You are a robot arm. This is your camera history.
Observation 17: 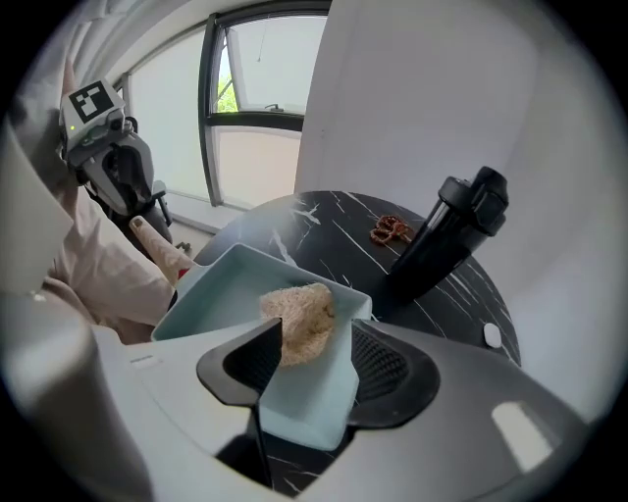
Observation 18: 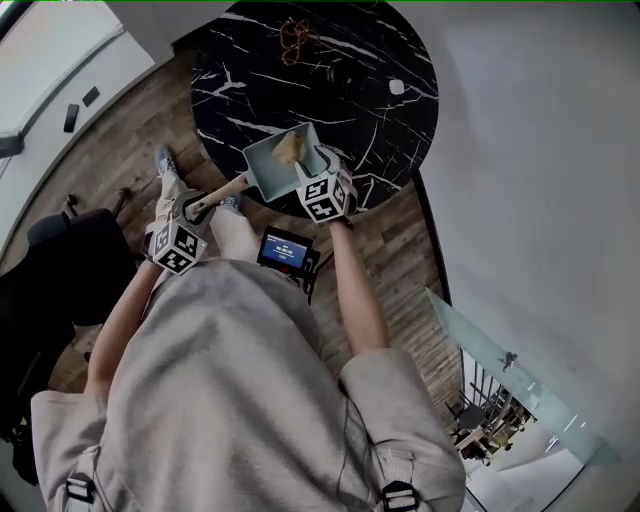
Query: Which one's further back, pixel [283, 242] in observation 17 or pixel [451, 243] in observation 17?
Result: My answer is pixel [283, 242] in observation 17.
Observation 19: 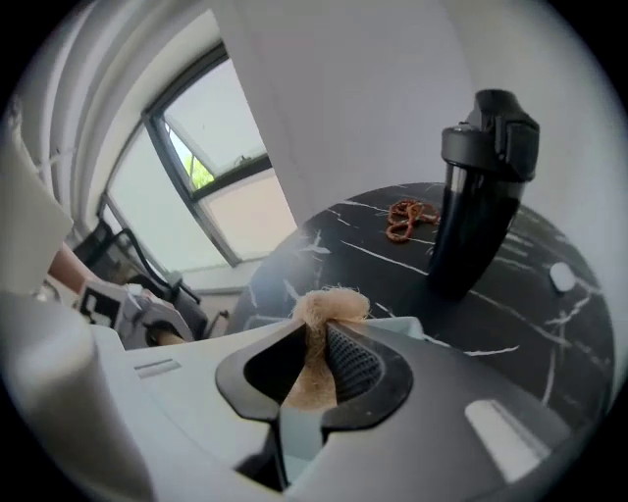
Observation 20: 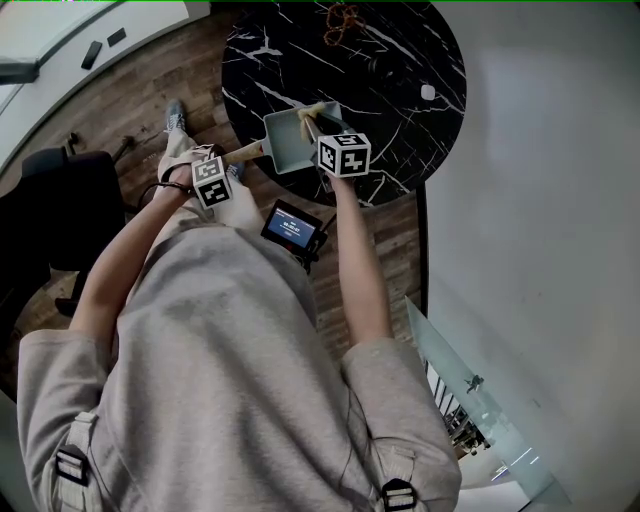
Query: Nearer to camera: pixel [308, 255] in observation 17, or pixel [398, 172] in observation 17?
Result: It's pixel [308, 255] in observation 17.
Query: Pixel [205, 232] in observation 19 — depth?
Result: Somewhere near 121.7 centimetres.
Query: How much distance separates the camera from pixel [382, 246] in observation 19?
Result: 26.4 centimetres.
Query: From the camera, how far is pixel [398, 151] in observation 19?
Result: Roughly 55.5 centimetres.
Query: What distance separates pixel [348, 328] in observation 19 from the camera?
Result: The camera is 8.6 centimetres from pixel [348, 328] in observation 19.
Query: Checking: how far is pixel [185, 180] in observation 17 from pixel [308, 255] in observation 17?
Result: approx 193.9 centimetres
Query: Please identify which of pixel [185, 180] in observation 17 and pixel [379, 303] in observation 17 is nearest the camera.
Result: Pixel [379, 303] in observation 17, by the look of it.
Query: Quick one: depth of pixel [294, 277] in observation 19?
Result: 26.8 centimetres from the camera.
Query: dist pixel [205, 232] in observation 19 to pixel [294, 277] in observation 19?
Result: Somewhere around 139.0 centimetres.
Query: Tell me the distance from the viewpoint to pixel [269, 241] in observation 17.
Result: It's 26.4 centimetres away.
